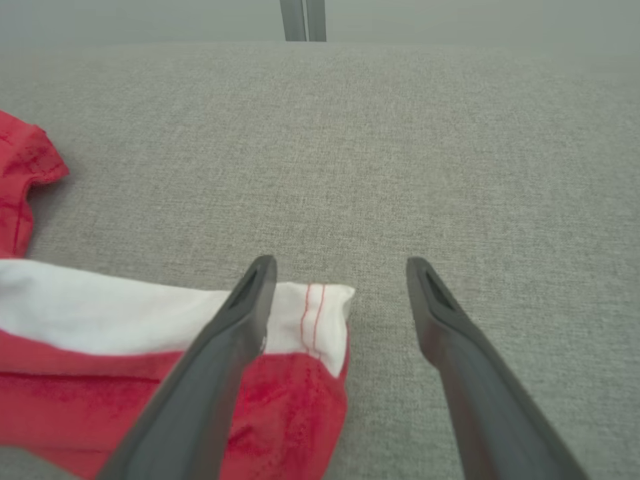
Measured from the camera, the spot at pixel (200,254) is 0.161m away.
The segment joining the spot at pixel (301,298) and the spot at pixel (545,100) has a length of 0.238m.
As the crow flies, the spot at pixel (310,227) to the spot at pixel (197,71) is 0.207m.
The camera sees the spot at pixel (197,71) at a depth of 0.282m.
Seen from the camera, the spot at pixel (310,227) lies at a depth of 0.166m.
The photo places the spot at pixel (301,298) at a depth of 0.112m.
From the lens, the spot at pixel (545,100) is about 0.228m away.
Taking depth into account, the spot at pixel (200,254) and the spot at pixel (428,146) are 0.145m apart.
